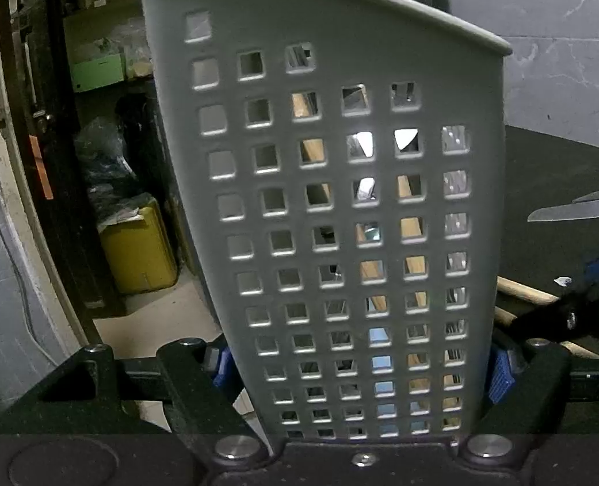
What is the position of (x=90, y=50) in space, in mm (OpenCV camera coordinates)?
(-988, -847, 1652)

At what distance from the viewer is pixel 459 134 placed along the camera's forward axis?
0.247 ft

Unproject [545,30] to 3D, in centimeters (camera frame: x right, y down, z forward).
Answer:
(32.3, -28.8, 45.7)

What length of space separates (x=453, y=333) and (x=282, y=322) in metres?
0.040

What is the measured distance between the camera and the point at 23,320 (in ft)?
2.600

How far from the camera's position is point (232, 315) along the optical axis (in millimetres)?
95

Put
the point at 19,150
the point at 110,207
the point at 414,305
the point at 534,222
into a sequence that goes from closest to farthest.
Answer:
the point at 414,305 → the point at 534,222 → the point at 19,150 → the point at 110,207

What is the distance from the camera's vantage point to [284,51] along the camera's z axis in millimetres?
70

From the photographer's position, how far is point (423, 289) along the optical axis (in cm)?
8.9

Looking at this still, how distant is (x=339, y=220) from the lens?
3.29 inches

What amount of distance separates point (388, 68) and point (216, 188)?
3.9 centimetres

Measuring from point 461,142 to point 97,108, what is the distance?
6.549 feet

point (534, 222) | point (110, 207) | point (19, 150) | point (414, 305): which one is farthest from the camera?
point (110, 207)

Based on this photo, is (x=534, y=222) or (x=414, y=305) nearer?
(x=414, y=305)

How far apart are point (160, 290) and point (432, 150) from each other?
1876 mm

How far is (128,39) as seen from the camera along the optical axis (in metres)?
1.698

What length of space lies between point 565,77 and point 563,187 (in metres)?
0.223

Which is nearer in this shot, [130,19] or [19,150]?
[19,150]

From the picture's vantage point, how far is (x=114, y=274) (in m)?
1.710

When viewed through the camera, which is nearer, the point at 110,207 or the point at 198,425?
the point at 198,425

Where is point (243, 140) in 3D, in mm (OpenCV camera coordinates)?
(-11, -19, 78)

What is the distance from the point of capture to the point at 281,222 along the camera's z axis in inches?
3.33

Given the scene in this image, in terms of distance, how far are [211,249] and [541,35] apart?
583 millimetres
